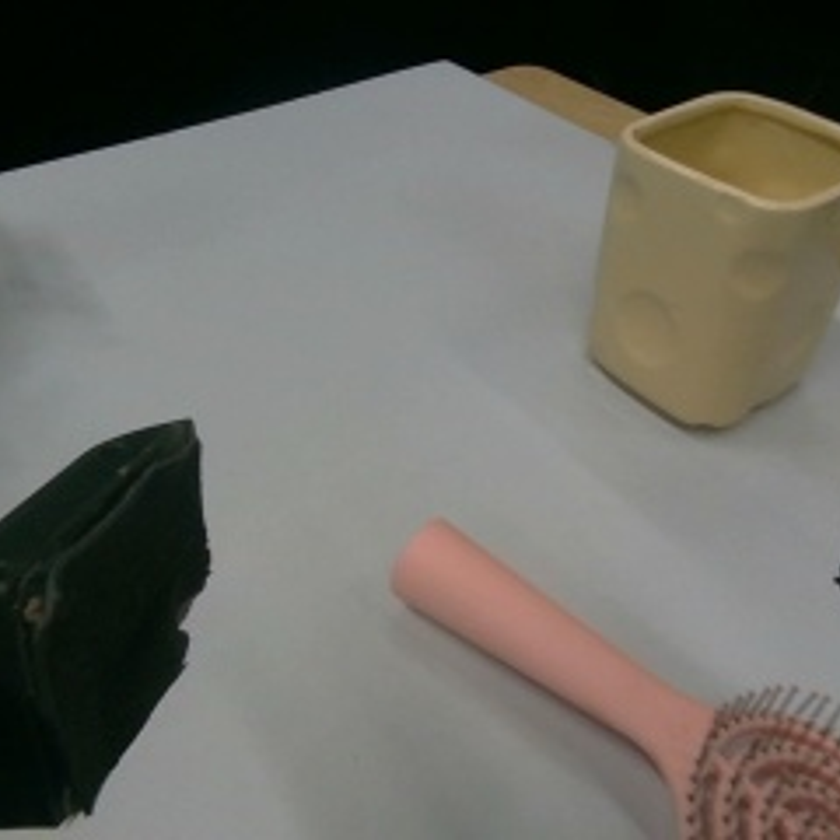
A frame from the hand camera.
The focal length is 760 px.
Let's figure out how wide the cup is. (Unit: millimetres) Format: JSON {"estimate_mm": 98}
